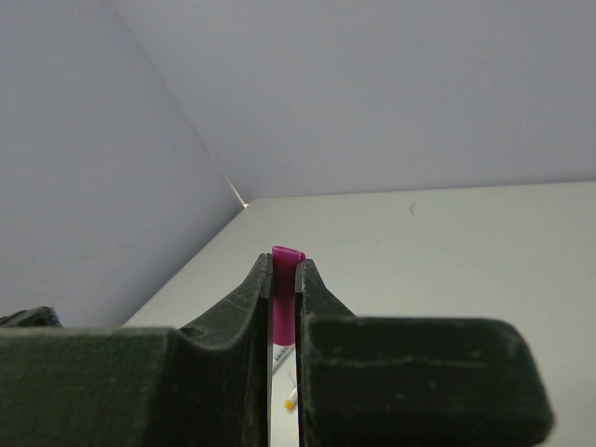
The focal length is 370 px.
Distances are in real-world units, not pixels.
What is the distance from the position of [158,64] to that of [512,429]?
0.953 metres

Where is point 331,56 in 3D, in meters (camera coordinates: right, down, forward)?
(0.042, -0.267, 0.591)

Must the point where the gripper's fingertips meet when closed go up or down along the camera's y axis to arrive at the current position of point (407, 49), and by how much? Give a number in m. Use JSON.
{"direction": "up", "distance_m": 0.261}

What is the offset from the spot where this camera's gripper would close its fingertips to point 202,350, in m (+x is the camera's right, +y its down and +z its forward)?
(-0.009, -0.001, -0.105)

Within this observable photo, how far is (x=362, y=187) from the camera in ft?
2.429

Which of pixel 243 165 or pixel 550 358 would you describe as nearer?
pixel 550 358

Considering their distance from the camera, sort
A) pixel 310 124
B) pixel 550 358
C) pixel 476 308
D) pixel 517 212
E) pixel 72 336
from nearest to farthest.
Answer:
pixel 72 336
pixel 550 358
pixel 476 308
pixel 517 212
pixel 310 124

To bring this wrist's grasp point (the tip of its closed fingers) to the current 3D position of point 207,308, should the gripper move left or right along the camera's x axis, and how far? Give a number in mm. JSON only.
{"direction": "left", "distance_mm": 173}

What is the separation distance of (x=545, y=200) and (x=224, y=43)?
1.983 ft

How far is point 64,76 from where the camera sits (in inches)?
28.00

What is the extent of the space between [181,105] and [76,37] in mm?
241

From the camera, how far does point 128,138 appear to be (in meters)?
0.803

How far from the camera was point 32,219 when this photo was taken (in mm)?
677

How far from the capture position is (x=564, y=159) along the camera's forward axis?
0.500 m

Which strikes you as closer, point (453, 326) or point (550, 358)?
point (453, 326)

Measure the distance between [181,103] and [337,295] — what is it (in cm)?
63.0

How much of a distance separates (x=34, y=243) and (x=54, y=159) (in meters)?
0.164

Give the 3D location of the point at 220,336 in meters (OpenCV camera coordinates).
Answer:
(-0.017, 0.023, 0.072)

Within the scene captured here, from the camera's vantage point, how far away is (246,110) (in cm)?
77.9

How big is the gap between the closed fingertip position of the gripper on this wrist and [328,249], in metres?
0.498

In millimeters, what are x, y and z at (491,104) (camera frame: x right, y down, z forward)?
(259, -161, 506)

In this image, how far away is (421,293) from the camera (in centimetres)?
47.0

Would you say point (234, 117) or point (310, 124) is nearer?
point (310, 124)

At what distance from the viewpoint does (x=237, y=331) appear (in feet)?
0.245

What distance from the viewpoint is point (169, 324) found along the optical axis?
668 millimetres

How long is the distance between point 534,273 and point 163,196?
755mm

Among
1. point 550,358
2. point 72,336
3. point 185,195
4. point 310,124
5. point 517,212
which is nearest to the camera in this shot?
point 72,336
